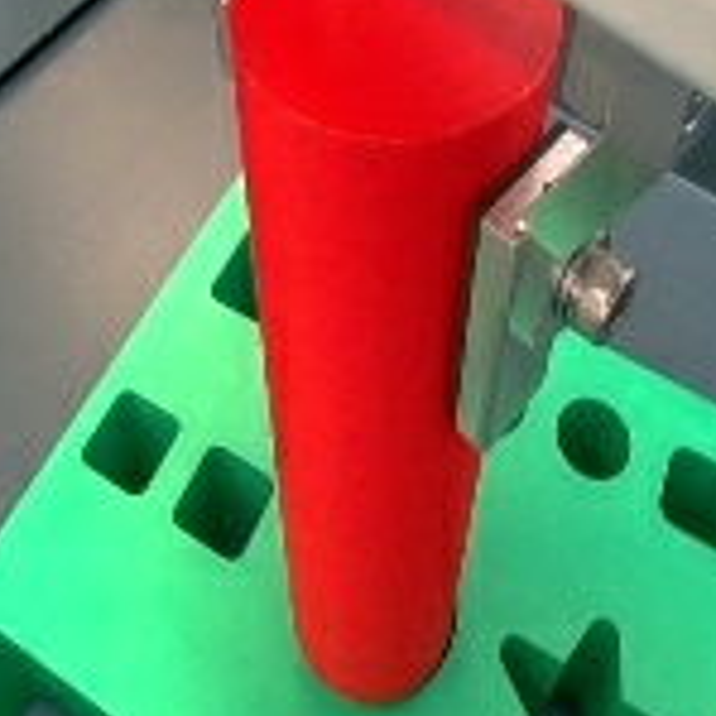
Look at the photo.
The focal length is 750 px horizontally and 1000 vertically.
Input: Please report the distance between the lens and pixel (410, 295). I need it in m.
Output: around 0.122 m
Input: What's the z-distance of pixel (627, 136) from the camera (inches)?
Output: around 4.0 in
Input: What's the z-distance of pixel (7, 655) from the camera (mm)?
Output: around 240 mm
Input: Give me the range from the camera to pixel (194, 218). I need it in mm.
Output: around 383 mm
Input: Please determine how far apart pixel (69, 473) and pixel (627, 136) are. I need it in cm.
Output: around 21.1 cm
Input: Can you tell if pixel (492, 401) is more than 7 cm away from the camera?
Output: yes
